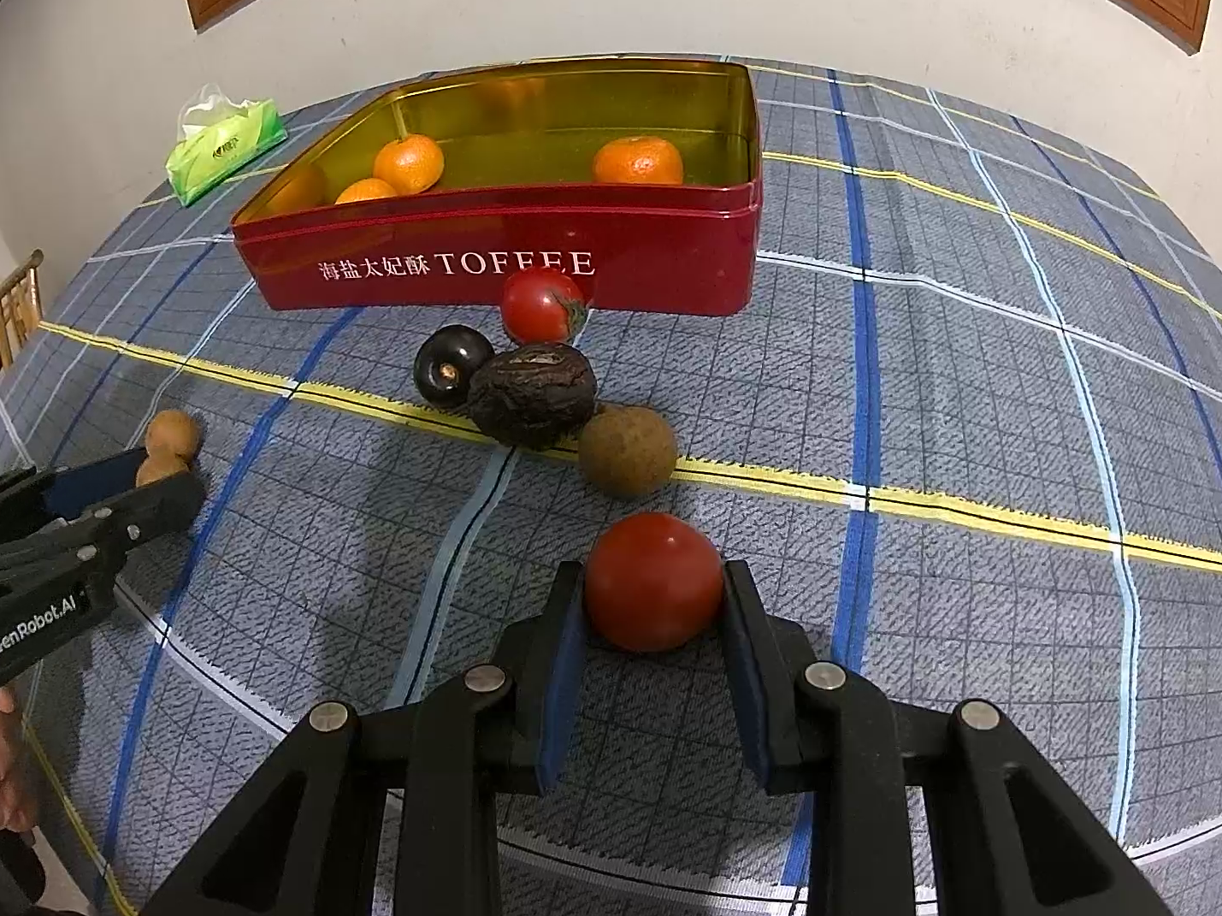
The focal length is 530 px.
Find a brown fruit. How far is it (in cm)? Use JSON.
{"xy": [627, 450], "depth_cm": 13.2}
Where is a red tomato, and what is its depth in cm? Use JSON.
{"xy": [652, 580], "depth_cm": 10.6}
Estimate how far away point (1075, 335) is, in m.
0.185
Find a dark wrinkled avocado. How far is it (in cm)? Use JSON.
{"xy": [531, 392], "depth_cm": 13.5}
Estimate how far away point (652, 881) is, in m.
0.089
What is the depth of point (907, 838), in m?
0.043
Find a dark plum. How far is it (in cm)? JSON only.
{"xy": [450, 366], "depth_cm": 15.3}
